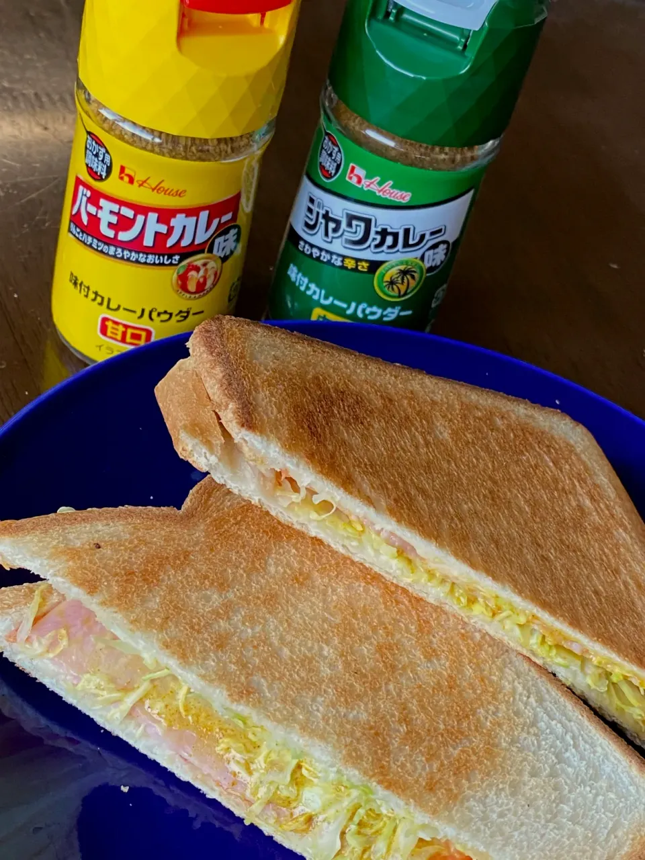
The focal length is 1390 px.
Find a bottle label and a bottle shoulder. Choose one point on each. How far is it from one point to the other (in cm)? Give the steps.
Bottle label: at (146, 242), depth ≈ 31.2 cm
Bottle shoulder: at (168, 140), depth ≈ 29.5 cm
Offset across the image ≈ 2.1 cm
Depth offset = 31.2 − 29.5 = 1.7 cm
Distance = √(offset across the image² + depth offset²) = √(2.1² + 1.7²) = 2.7 cm
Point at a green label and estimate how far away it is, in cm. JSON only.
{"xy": [370, 238], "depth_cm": 32.7}
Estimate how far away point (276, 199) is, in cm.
41.6
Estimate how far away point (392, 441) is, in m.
0.31
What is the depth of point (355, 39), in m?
0.31
